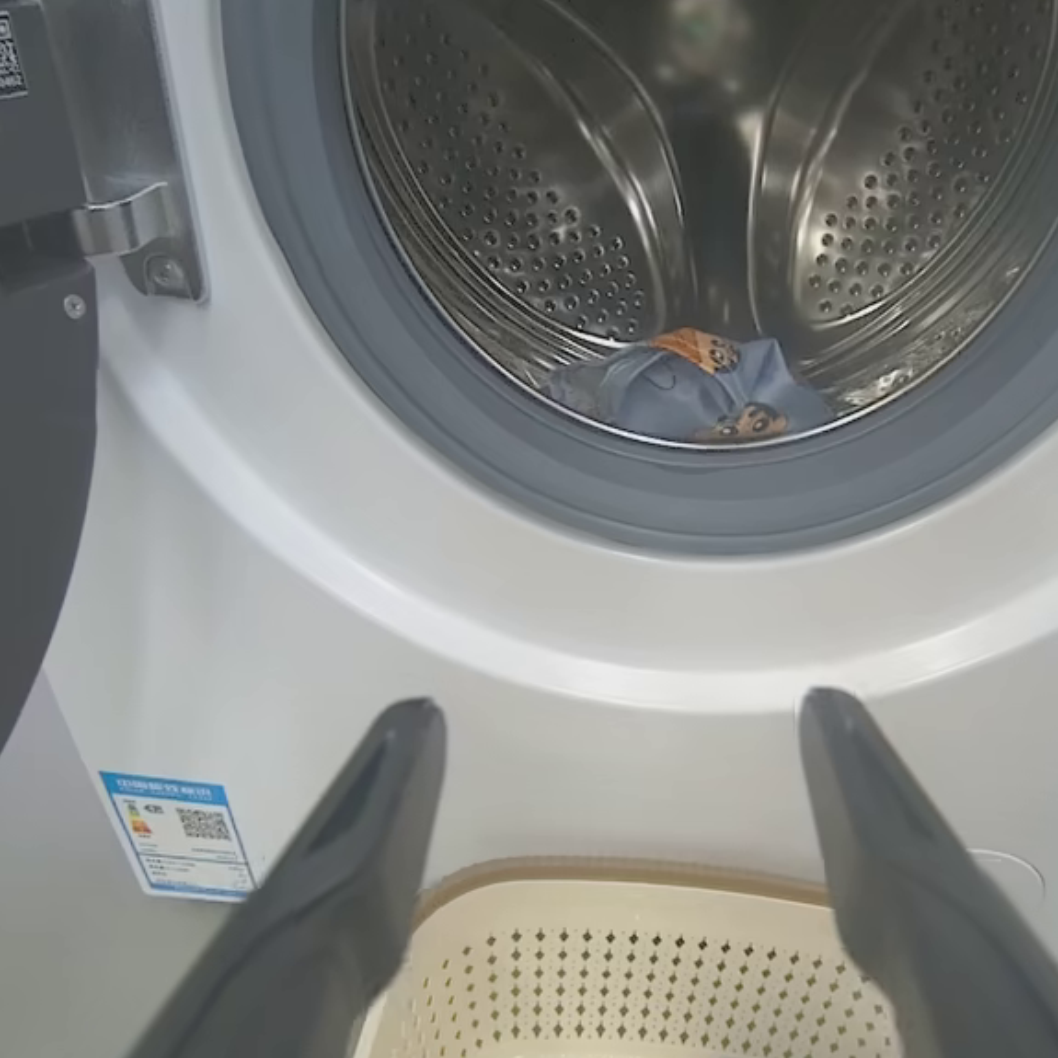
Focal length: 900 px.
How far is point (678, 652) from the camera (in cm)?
41.1
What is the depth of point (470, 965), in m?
0.439
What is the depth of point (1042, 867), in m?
0.477
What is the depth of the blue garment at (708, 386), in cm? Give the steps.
Actual span ≈ 12.2 cm
Edge pixels: (551, 377), (816, 393)
Span in pixels = √((816 - 551)² + (393 - 377)²) = 265 px
Depth = focal length · actual span / span in pixels = 900 · 12.2 / 265 = 41.4 cm
